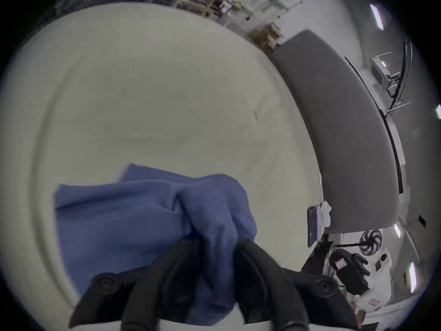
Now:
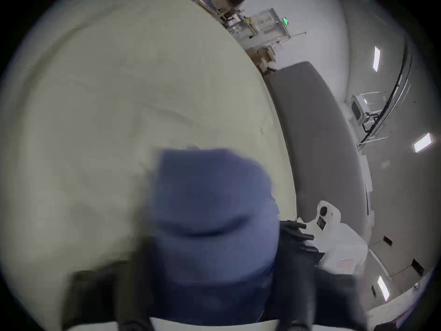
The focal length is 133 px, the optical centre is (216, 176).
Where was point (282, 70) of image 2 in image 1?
[284, 44]
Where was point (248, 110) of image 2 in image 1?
[234, 99]
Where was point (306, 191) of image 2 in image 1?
[332, 171]
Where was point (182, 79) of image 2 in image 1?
[140, 103]
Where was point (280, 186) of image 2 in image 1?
[292, 172]
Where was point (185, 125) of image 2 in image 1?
[144, 146]
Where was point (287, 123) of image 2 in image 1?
[302, 98]
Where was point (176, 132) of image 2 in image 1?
[136, 155]
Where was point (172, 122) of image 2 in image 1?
[132, 148]
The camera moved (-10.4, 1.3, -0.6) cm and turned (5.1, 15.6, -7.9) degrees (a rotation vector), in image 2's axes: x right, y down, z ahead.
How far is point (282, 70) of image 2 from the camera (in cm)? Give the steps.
Match in image 1: (284, 44)
Lens distortion: too large to triangulate
Depth: about 86.5 cm
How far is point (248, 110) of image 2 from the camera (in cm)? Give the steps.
Match in image 1: (234, 99)
Lens distortion: too large to triangulate
Depth: about 34.2 cm
